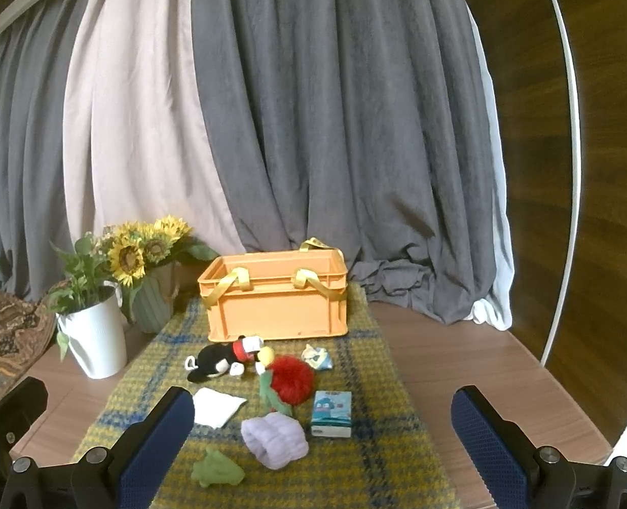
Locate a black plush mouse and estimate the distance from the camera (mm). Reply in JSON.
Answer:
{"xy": [217, 361], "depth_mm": 484}

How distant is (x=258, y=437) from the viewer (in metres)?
0.304

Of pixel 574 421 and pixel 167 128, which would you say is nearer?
pixel 574 421

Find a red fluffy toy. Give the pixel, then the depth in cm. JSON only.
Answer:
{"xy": [292, 379], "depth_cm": 41.8}

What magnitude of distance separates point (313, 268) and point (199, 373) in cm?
37.4

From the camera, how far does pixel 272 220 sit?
767 mm

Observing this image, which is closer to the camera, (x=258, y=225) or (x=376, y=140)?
(x=376, y=140)

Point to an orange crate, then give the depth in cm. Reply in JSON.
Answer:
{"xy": [278, 304], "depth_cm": 59.8}

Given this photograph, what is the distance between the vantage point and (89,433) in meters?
0.333

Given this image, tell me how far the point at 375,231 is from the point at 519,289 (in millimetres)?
388

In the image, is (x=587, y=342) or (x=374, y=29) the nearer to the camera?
(x=587, y=342)

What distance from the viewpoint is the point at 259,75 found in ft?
2.120

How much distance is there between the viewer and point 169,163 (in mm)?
719

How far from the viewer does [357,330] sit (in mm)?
643

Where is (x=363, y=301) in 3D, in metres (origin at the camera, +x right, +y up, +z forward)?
(0.127, -0.118, 0.778)

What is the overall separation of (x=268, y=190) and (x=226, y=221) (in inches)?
7.13

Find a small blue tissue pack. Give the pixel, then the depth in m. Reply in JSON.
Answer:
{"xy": [331, 414], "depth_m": 0.369}

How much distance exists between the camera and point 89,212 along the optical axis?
29.73 inches

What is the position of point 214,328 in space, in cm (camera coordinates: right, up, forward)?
(-20.8, -15.1, 61.5)

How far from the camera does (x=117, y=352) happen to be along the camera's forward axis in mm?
511

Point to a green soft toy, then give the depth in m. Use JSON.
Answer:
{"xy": [215, 469], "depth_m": 0.272}

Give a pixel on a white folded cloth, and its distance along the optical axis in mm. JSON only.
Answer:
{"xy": [215, 405], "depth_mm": 412}

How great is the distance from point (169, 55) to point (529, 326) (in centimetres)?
108.2
